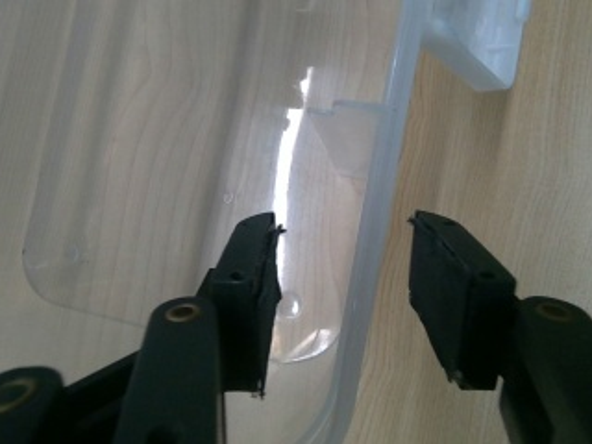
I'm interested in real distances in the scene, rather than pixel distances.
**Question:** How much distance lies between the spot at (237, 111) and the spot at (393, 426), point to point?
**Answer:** roughly 16.6 cm

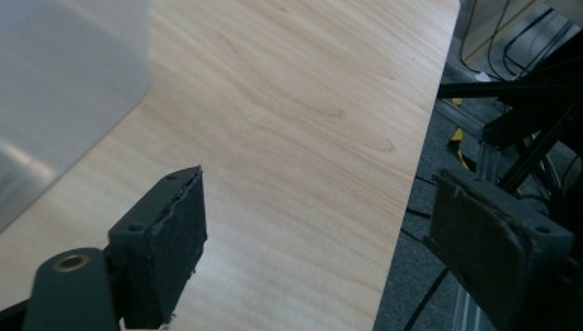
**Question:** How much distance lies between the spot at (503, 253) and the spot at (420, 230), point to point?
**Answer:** roughly 103.3 cm

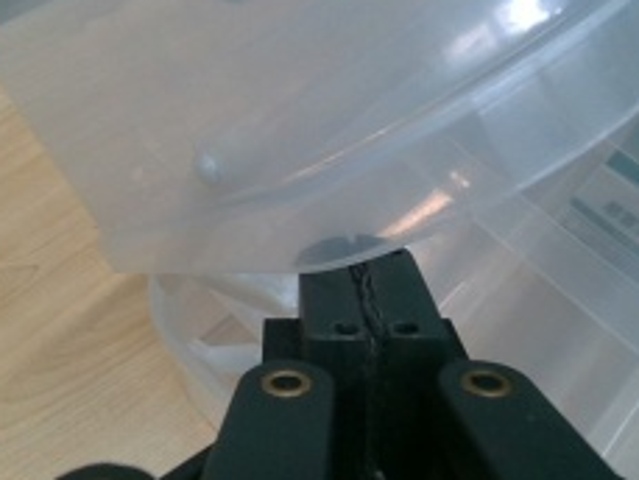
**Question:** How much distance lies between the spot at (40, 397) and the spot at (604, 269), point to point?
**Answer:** roughly 32.2 cm

